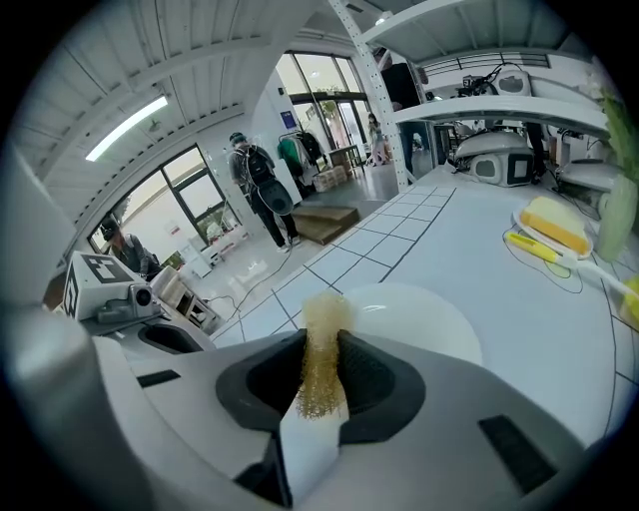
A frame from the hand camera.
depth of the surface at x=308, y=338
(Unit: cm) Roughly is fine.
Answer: Approx. 10 centimeters
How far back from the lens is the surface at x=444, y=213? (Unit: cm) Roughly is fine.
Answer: Approx. 23 centimeters
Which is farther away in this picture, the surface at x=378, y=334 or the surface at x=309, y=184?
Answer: The surface at x=309, y=184
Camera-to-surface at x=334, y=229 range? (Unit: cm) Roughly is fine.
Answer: Approx. 196 centimeters
